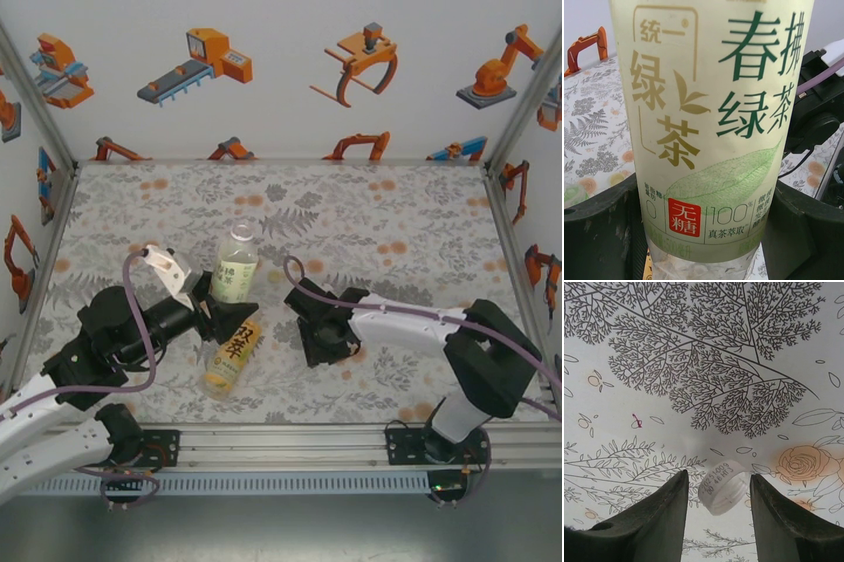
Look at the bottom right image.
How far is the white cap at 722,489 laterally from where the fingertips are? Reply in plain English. Measured sideways from the fingers, the position of the white cap at 722,489 is 2 millimetres to the right.
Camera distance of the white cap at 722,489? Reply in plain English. Along the camera's viewing axis, the white cap at 722,489 is 136 millimetres out.
